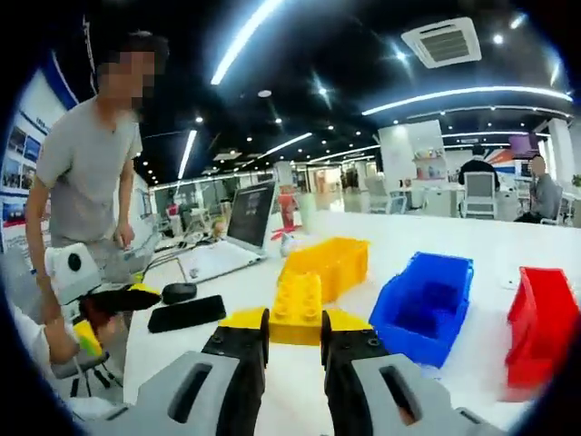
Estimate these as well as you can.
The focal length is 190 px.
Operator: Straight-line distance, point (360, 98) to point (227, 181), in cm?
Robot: 404.4 cm
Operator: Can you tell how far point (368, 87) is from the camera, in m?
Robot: 2.619 m
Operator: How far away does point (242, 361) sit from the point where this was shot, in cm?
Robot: 5.3 cm
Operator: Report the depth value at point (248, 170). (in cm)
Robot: 530.2 cm
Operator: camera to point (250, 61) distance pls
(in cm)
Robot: 183.9 cm
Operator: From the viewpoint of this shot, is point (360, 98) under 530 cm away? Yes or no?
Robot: Yes
